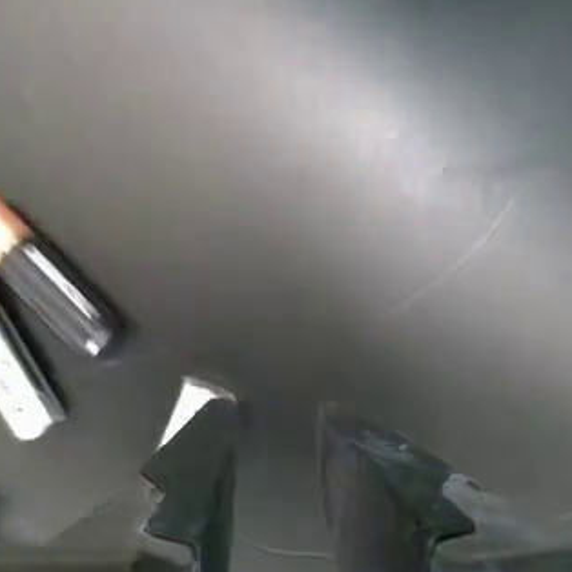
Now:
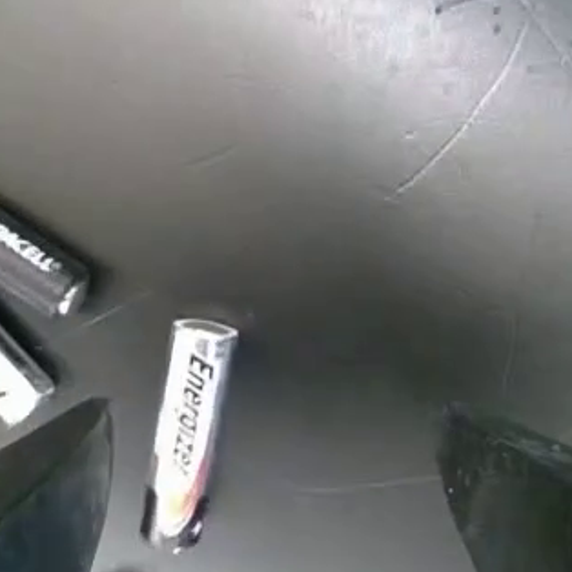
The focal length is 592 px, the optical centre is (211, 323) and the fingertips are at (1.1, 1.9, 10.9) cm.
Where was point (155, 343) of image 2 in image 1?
[162, 393]
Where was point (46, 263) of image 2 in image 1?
[88, 309]
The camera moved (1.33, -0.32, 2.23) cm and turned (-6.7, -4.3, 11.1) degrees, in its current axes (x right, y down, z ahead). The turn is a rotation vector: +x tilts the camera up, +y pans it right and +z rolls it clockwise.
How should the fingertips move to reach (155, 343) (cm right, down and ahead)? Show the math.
Same point in image 1: (162, 393)
Lens distortion: small
Without the rotation = (162, 393) rotated by (6.7, 4.3, -11.1) degrees = (214, 328)
Disparity in x = 214 − 155 = 59 px
Pixels from centre = 214 − 211 = 3 px
Depth = (focal length × move right − pixels from centre × move ahead) / disparity = (592 × 1.33 − 3 × 2.23) / 59 = (787.36 − 6.69) / 59 = 780.67 / 59 = 13.2 cm
Right of the camera = (x − centre x) × depth / focal length = (155 − 211) × 13.2 / 592 = -1.2 cm
Down from the camera = (y − centre y) × depth / focal length = (343 − 323) × 13.2 / 592 = 0.4 cm
From the fingertips = (right, down, depth) − fingertips = (-1.2, 0.4, 13.2) − (1.1, 1.9, 10.9) = (-2.3, -1.5, 2.3) cm
Between the fingers? no
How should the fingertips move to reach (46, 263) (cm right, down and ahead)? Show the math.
Same point in image 1: (88, 309)
Lens distortion: small
Without the rotation = (88, 309) rotated by (6.7, 4.3, -11.1) degrees = (126, 260)
Disparity in x = 126 − 46 = 80 px
Pixels from centre = 126 − 211 = -85 px
Depth = (focal length × move right − pixels from centre × move ahead) / disparity = (592 × 1.33 − (-85) × 2.23) / 80 = (787.36 − (-189.55)) / 80 = 976.91 / 80 = 12.2 cm
Right of the camera = (x − centre x) × depth / focal length = (46 − 211) × 12.2 / 592 = -3.4 cm
Down from the camera = (y − centre y) × depth / focal length = (263 − 323) × 12.2 / 592 = -1.2 cm
From the fingertips = (right, down, depth) − fingertips = (-3.4, -1.2, 12.2) − (1.1, 1.9, 10.9) = (-4.5, -3.1, 1.3) cm
Between the fingers? no
